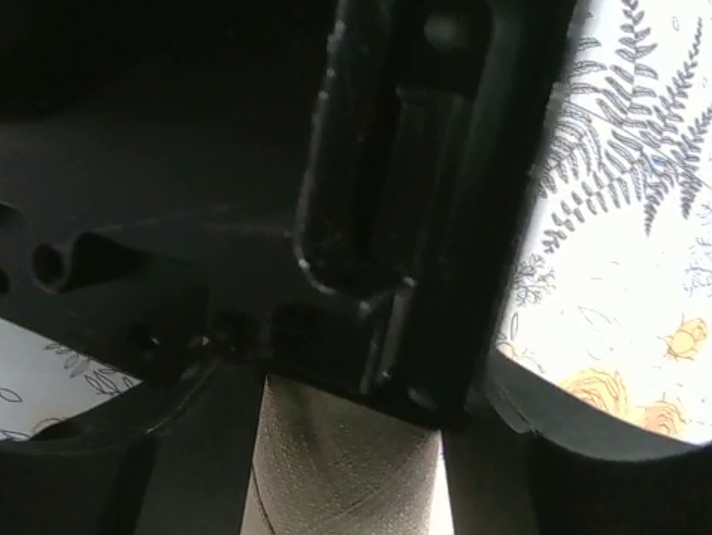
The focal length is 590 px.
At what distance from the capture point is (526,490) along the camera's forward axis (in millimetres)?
68

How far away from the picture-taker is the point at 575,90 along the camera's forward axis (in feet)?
0.624

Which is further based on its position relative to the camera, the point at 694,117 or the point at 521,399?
the point at 694,117

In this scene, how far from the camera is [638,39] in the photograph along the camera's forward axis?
19.5 cm

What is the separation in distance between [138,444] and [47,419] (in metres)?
0.109

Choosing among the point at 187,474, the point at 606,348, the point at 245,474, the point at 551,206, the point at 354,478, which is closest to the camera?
the point at 187,474

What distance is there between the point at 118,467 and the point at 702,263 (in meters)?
0.234

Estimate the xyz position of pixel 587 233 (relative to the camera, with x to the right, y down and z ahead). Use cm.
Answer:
(8.1, -1.2, 20.5)

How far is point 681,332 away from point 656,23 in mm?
118

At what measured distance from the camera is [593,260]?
0.209 meters

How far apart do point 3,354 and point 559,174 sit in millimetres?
172

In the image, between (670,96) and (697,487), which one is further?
(670,96)

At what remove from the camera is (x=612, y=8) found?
0.617ft

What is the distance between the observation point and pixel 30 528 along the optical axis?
4.9 cm

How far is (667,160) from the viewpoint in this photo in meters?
0.211

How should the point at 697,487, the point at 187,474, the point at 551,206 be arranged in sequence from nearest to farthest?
the point at 697,487 < the point at 187,474 < the point at 551,206

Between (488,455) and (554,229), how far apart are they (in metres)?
0.129

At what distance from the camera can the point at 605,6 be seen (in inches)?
7.37

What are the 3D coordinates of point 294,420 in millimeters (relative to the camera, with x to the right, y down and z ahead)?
(-14, 36, 139)

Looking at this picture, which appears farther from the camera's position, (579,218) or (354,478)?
(579,218)

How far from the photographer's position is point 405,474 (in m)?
0.143

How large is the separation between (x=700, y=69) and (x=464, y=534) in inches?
7.39

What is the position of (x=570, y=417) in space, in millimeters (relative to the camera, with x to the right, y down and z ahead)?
(29, 20, 79)
